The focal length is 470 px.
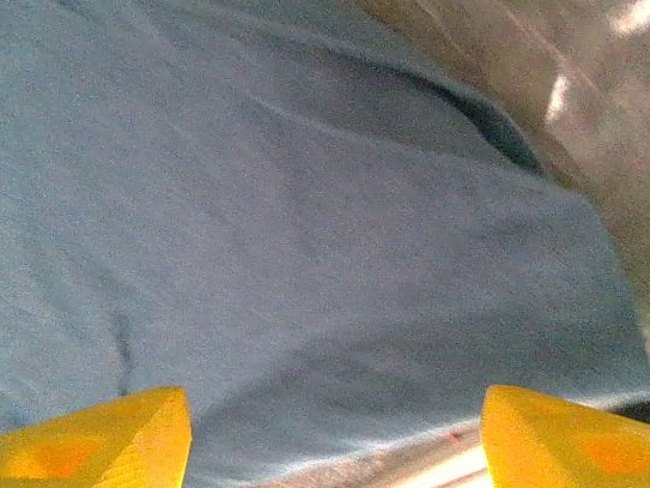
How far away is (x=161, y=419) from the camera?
0.082 meters

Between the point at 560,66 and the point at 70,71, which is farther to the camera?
the point at 70,71

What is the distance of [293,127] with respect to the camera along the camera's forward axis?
12.3 centimetres

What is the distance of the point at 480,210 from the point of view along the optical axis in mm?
125

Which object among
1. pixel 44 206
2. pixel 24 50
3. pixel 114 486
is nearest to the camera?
pixel 114 486

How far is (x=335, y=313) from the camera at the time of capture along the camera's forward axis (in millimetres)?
167

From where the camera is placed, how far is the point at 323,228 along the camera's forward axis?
0.143m

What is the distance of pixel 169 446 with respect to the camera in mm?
86

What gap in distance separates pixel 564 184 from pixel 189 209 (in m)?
0.109

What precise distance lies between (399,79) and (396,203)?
36 millimetres

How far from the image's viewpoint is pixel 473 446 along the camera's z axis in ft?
0.689

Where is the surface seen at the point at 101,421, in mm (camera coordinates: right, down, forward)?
(-36, 29, 76)

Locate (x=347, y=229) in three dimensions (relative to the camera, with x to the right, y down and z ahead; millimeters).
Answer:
(7, -4, 141)

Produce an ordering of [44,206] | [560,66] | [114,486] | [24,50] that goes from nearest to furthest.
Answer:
[114,486], [560,66], [24,50], [44,206]

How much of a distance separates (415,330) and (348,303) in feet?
0.080

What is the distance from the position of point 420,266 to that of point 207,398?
0.134m

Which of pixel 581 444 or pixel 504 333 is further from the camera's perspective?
pixel 504 333

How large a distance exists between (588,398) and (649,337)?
0.035 meters

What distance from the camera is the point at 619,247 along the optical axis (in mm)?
126

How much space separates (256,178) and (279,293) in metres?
0.047

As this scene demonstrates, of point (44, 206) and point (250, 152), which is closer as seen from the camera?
point (250, 152)

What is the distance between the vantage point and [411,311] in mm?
158

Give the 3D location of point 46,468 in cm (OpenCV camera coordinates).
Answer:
(-4.3, 3.4, 7.3)
